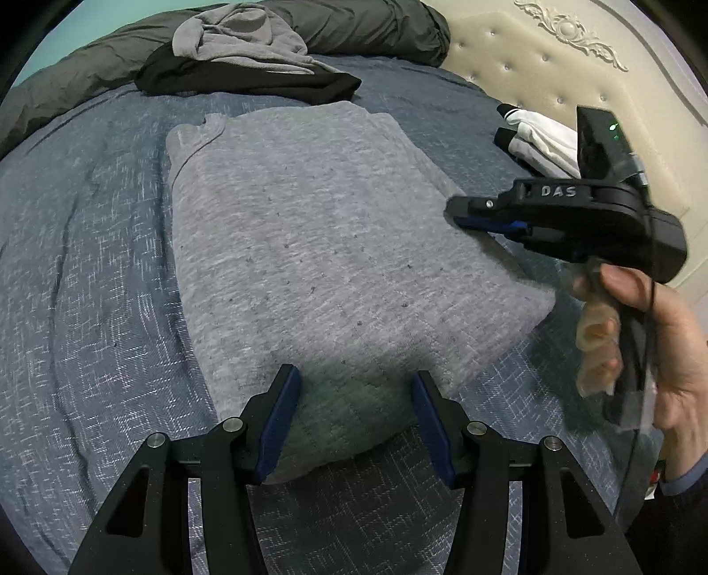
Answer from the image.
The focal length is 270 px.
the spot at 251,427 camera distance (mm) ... 74
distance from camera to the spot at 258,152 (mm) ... 189
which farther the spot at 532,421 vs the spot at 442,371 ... spot at 532,421
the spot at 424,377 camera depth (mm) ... 107
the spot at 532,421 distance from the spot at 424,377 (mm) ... 128
